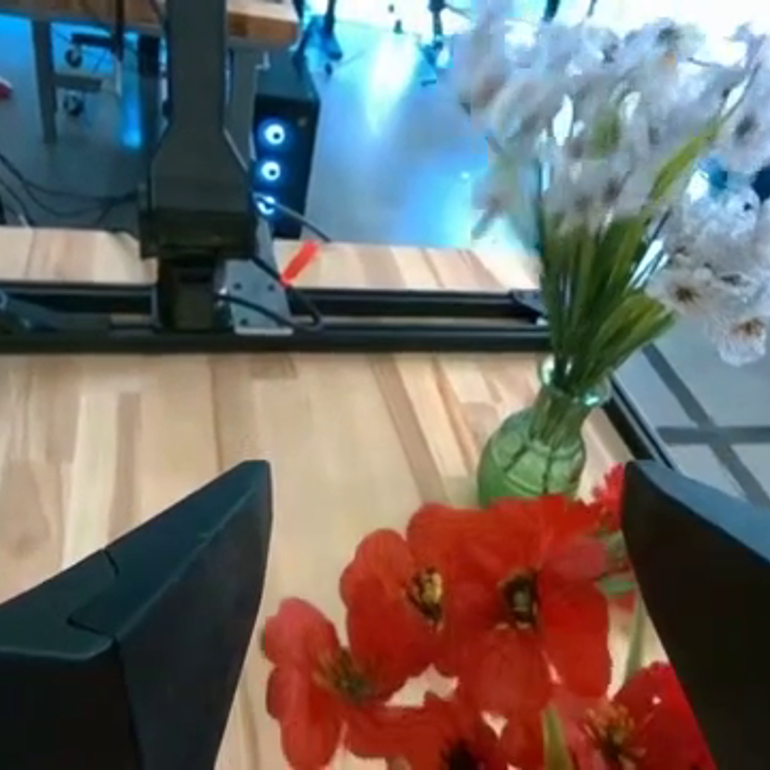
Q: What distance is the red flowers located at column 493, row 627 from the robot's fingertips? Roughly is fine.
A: 0.02 metres
